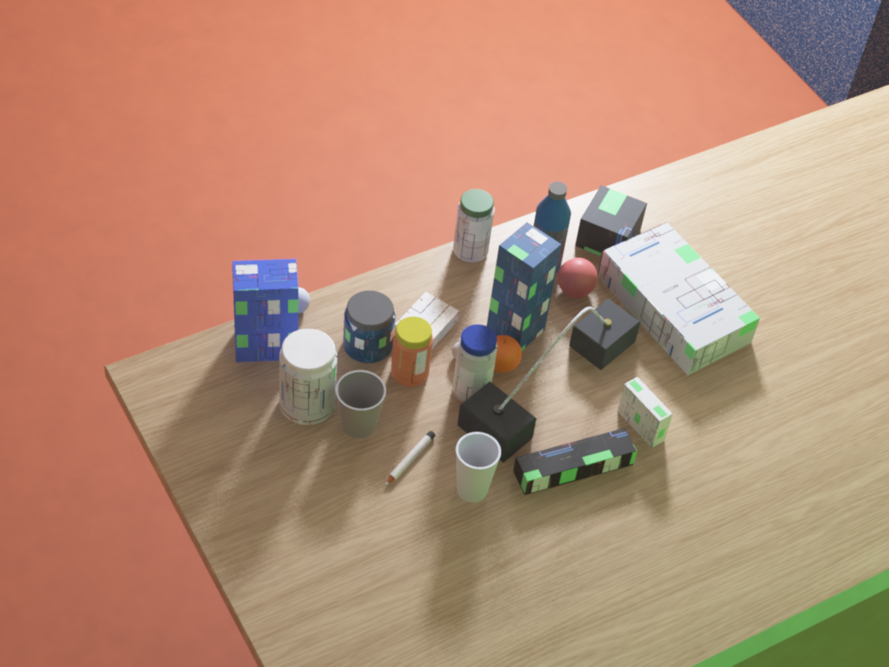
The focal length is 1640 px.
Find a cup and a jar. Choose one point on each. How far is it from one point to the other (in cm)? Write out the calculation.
Cup: pixel (360, 402), depth: about 254.2 cm
Jar: pixel (412, 351), depth: about 252.4 cm
Offset across the image: about 11.3 cm
Depth offset = 254.2 - 252.4 = 1.8 cm
Distance = sqrt(offset across the image^2 + depth offset^2) = sqrt(11.3^2 + 1.8^2) = 11.4 cm
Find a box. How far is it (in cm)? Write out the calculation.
Pixel: (523, 284)
Edges: (493, 280), (552, 291)
Apparent size = sqrt((552 - 493)^2 + (291 - 280)^2) = 60 px
True size: about 9.8 cm
Distance from the camera = focal length * true size / apparent size = 1640 * 9.8 / 60 = 267.9 cm
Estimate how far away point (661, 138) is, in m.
3.95
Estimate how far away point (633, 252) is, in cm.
273.2
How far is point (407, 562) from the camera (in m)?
2.39
